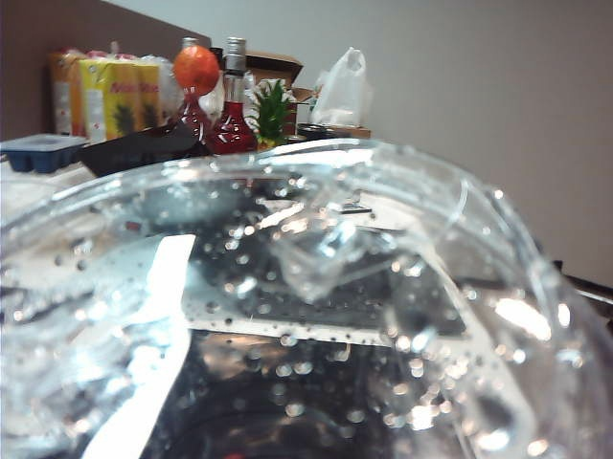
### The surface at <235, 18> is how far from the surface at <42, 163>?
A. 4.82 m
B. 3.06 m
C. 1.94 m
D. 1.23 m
D

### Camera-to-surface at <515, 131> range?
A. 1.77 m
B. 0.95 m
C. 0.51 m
A

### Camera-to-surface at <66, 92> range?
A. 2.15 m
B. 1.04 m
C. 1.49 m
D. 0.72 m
D

